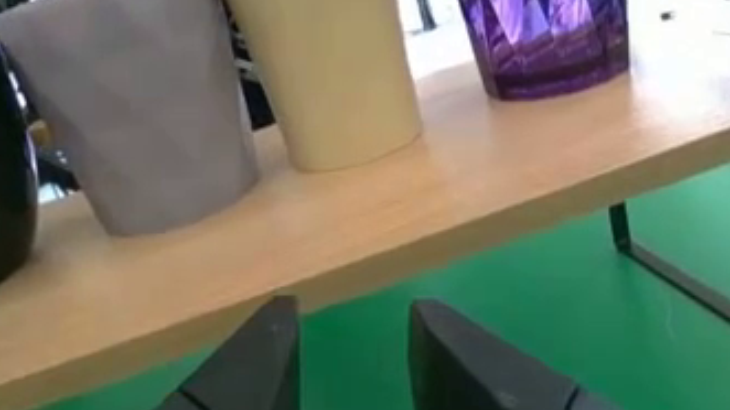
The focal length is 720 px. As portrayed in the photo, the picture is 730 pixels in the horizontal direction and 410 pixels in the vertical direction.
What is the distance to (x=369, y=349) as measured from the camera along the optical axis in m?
0.437

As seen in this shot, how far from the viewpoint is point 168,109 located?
10.35 inches

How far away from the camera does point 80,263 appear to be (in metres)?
0.269

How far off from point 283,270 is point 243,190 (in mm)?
81

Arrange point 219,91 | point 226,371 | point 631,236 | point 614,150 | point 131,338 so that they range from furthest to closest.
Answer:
point 631,236
point 219,91
point 614,150
point 131,338
point 226,371

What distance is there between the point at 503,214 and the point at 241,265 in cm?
8.3

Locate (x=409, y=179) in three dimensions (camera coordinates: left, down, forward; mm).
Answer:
(-15, -9, 258)

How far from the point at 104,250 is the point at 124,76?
70mm

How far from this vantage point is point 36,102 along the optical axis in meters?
0.262

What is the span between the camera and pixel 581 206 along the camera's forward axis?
0.224m

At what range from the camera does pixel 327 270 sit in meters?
0.211

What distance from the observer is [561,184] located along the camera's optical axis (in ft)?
0.735

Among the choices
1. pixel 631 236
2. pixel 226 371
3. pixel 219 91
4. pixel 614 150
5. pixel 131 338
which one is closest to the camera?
pixel 226 371

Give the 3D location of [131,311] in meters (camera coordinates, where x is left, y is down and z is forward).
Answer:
(0.073, 0.033, 0.219)

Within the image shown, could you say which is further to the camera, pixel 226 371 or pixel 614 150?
pixel 614 150

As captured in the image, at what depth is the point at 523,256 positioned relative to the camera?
1.615 ft

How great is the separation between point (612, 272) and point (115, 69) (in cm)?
32.2

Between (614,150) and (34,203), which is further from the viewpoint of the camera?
(34,203)

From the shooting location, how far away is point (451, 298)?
1.535ft

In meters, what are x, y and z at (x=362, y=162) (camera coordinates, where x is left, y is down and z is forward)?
(0.002, -0.017, 0.288)

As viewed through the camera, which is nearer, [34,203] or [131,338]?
[131,338]

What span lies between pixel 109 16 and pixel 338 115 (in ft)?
0.305

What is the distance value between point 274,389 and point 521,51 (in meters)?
0.250
